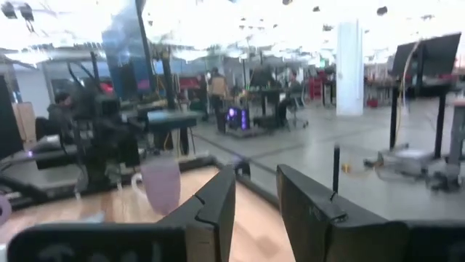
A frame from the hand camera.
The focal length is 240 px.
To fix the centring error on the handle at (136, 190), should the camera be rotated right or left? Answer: Left.
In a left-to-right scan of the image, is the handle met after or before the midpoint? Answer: Before.
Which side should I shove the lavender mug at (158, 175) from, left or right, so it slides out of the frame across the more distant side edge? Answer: Left.
